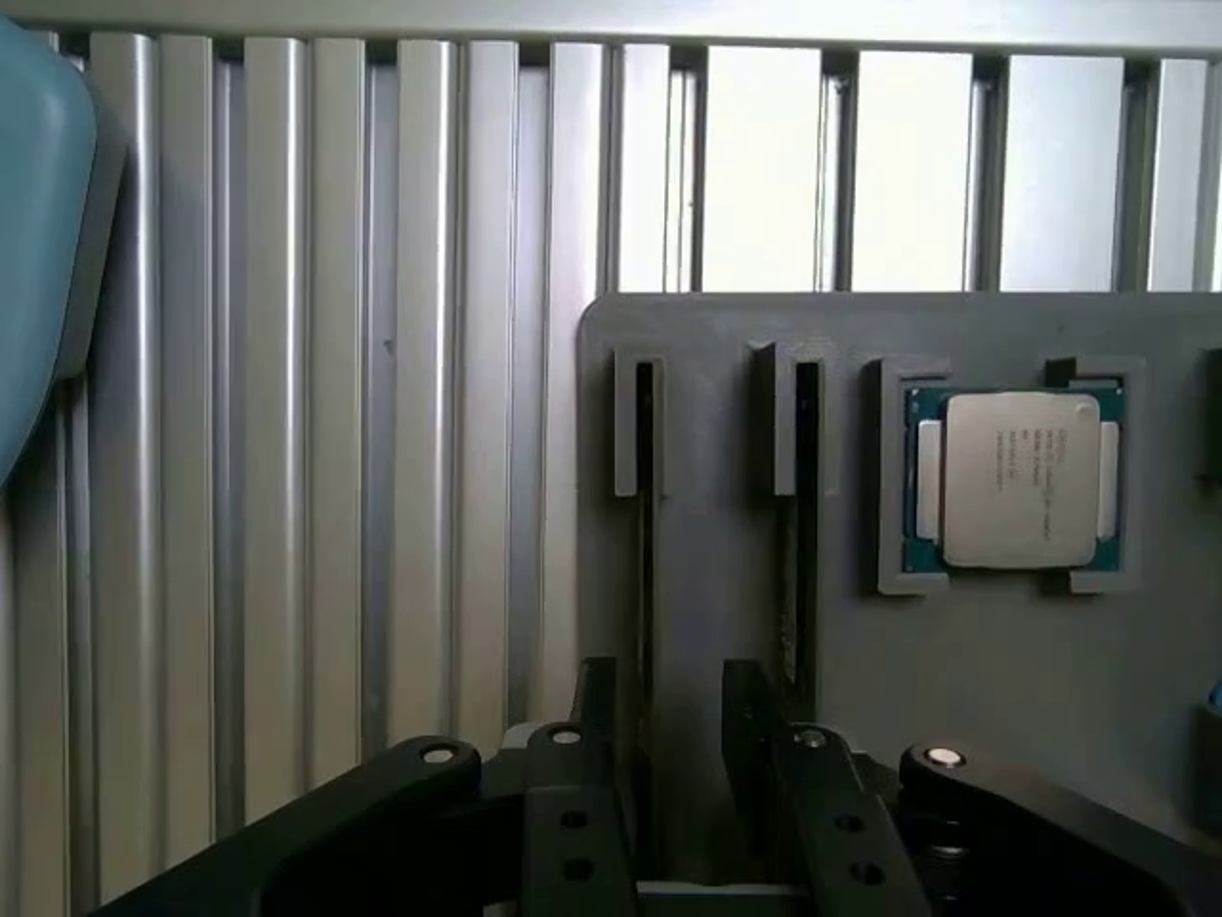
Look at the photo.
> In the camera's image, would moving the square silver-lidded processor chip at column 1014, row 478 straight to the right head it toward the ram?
No.
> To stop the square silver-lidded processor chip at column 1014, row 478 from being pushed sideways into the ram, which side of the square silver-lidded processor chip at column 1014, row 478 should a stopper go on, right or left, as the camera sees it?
Left.
